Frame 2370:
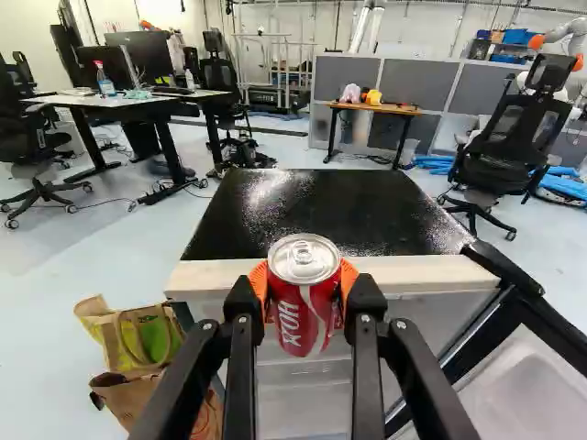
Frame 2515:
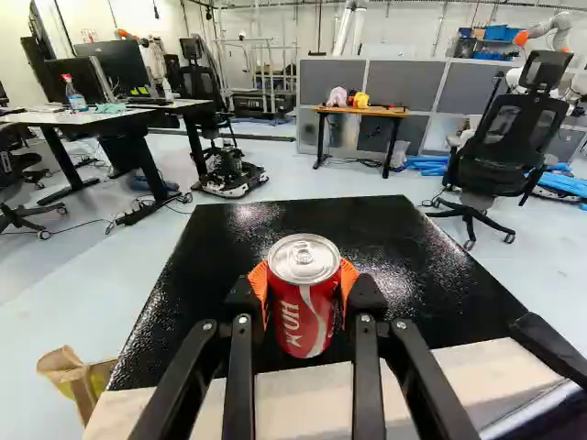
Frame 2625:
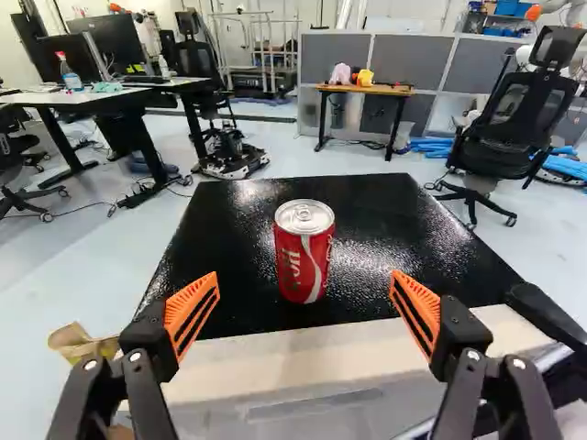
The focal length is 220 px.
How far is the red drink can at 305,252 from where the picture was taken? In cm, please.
The camera is 19.5 centimetres from the red drink can at 305,252.
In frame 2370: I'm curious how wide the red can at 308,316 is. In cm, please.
Approximately 4.7 centimetres.
